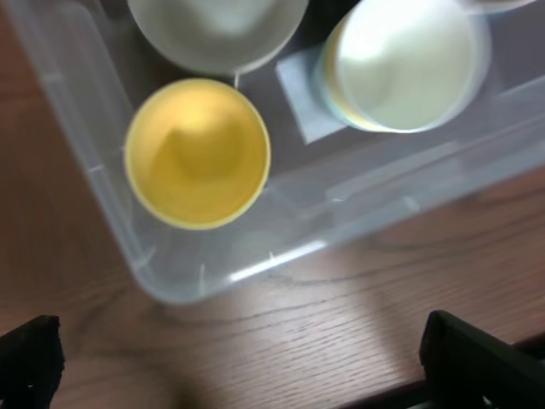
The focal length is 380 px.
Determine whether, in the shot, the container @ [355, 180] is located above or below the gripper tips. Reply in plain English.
In the shot, the container @ [355, 180] is above the gripper tips.
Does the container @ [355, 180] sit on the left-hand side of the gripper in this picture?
No
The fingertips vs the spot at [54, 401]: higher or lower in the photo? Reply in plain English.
The fingertips are higher in the photo.
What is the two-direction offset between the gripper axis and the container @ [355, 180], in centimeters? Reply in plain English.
Aligning the claw with the container @ [355, 180] in the gripper's frame takes 10.7 cm right and 6.1 cm down.
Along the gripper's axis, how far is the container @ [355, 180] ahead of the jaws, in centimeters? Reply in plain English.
The container @ [355, 180] lies ahead of the gripper tips, along the gripper axis, by 23.6 cm.
